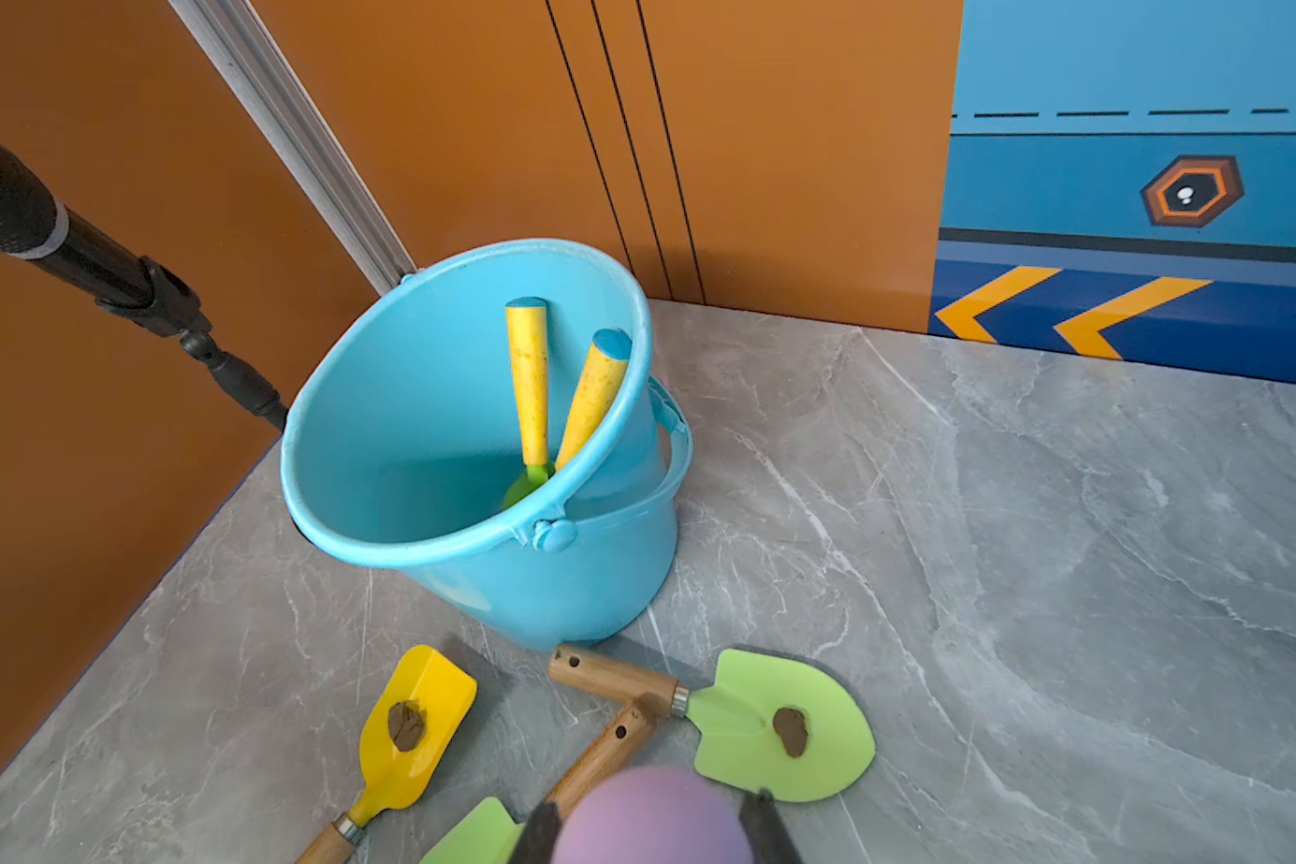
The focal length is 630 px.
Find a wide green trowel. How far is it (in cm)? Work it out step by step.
Position in the image: (780, 722)
Endpoints: (551, 658), (873, 756)
Size in pixels = √((873 − 551)² + (756 − 658)²) = 337 px
True size ≈ 19.2 cm
Distance = focal length × true size ÷ size in pixels = 630 × 19.2 ÷ 337 = 35.9 cm
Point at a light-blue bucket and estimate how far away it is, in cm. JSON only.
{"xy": [400, 464], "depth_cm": 40.6}
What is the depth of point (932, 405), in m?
0.462
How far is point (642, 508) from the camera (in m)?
0.326
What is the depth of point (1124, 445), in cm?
40.8
